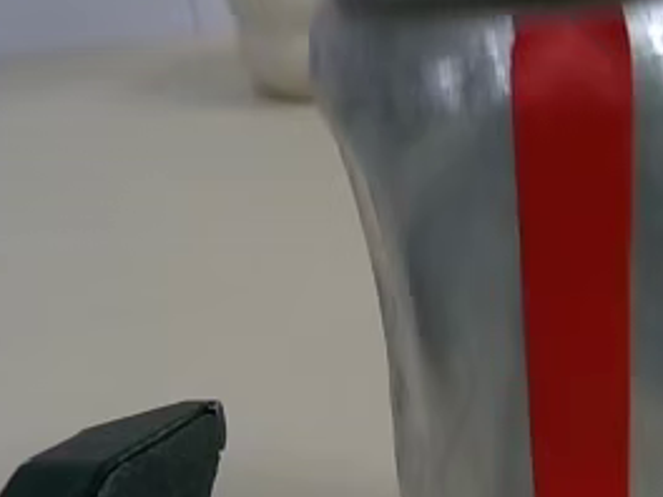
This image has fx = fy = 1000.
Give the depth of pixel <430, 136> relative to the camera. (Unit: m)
0.081

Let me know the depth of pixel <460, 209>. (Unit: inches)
3.2

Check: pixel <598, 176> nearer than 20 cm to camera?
yes

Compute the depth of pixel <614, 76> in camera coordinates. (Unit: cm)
7.5

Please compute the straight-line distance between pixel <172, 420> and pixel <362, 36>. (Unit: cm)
3.8

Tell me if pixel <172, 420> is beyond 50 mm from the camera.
yes

